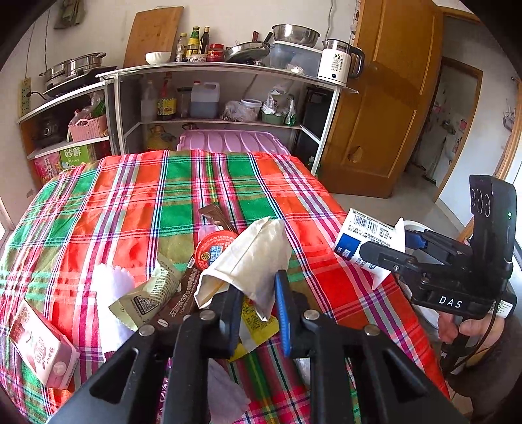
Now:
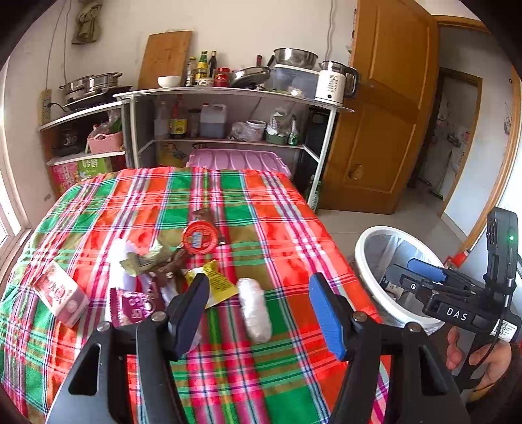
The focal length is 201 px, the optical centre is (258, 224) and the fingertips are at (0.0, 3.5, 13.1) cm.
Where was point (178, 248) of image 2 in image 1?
[190, 268]
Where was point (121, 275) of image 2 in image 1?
[115, 326]
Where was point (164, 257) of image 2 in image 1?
[173, 288]
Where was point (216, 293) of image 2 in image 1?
[255, 334]
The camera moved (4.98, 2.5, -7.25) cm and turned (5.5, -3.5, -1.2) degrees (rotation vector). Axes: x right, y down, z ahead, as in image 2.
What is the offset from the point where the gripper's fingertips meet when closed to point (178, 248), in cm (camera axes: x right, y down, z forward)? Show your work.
Match in image 1: (190, 268)
Lens distortion: small
With the camera's turn undone = (190, 268) rotated by (-5.5, 3.5, 1.2) degrees = (201, 286)
Parallax in y = 286 - 248 = 38 px
Pixels from centre = 286 - 224 = 62 px
Depth = (focal length · move down - pixels from centre · move ahead) / parallax = (201 · 2.5 - 62 · (-7.25)) / 38 = (502.5 - (-449.5)) / 38 = 952 / 38 = 25.1 cm
Right of the camera ≈ -10.5 cm
Down from the camera ≈ 3.2 cm
Offset = (right, down, depth) - fingertips = (-10.5, 3.2, 25.1) - (0.0, 3.5, 13.1) = (-10.5, -0.3, 12.0) cm
If I closed now, would that point be between the fingertips? no
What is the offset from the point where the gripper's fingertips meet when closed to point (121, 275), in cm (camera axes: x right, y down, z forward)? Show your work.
Match in image 1: (115, 326)
Lens distortion: too large to triangulate
Depth ≈ 16.8 cm
Right of the camera ≈ -14.2 cm
Down from the camera ≈ 5.3 cm
Offset = (right, down, depth) - fingertips = (-14.2, 5.3, 16.8) - (0.0, 3.5, 13.1) = (-14.2, 1.8, 3.7) cm
If I closed now, would that point be between the fingertips? no
